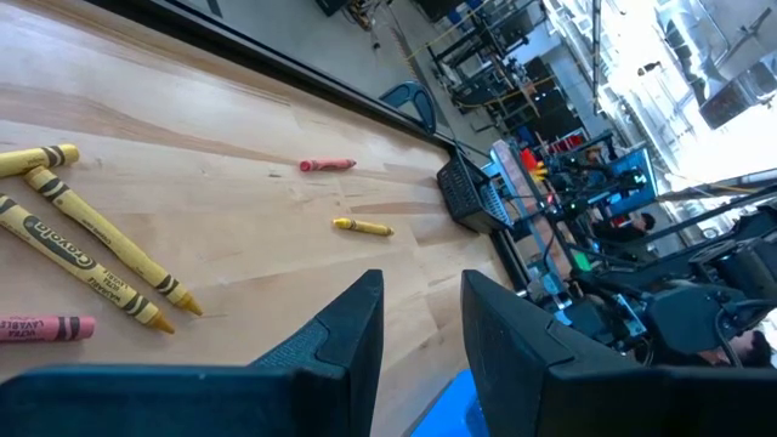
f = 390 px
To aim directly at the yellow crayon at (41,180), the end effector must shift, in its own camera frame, up.
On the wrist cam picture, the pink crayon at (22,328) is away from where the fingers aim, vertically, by 3 centimeters down.
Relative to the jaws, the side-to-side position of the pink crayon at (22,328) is 14 centimeters to the left.
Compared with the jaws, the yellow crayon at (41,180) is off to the left.
